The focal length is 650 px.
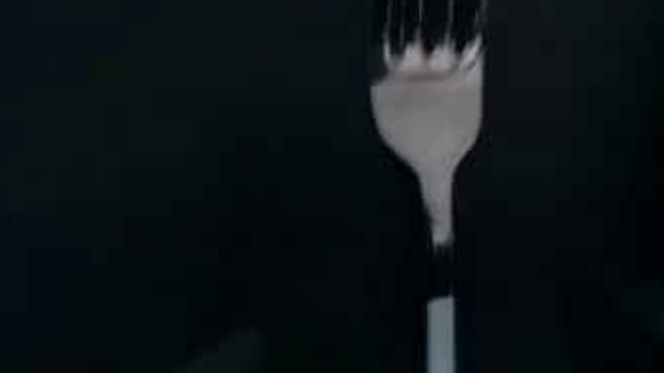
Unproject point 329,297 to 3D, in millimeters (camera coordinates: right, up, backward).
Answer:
(0, -14, -81)

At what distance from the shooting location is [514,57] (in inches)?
4.76

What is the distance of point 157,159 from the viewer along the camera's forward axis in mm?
117

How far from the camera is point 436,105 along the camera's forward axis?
11.9 centimetres

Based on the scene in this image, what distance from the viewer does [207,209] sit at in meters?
0.119

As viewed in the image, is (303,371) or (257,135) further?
(257,135)

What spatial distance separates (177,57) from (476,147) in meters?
0.056

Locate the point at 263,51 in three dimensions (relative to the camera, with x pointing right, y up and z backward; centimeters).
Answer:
(-1.2, 2.4, -11.7)

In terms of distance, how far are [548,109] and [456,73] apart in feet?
0.066

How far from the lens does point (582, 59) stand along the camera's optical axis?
122mm

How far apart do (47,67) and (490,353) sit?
95 millimetres

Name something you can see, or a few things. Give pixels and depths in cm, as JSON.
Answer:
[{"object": "fork", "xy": [428, 99], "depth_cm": 11.9}]

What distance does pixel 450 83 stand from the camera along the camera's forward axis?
118 mm

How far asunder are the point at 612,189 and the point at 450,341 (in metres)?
0.044

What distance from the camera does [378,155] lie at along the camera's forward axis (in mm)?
120

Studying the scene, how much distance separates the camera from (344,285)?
86mm

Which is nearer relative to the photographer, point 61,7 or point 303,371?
point 303,371
